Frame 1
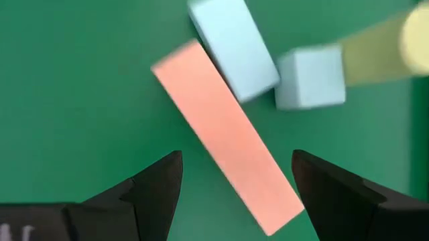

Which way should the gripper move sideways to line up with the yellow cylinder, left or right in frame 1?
Right
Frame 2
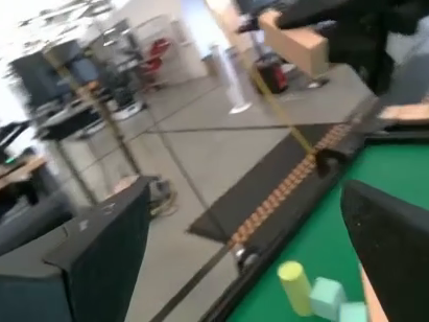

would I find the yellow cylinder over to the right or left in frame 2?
Right
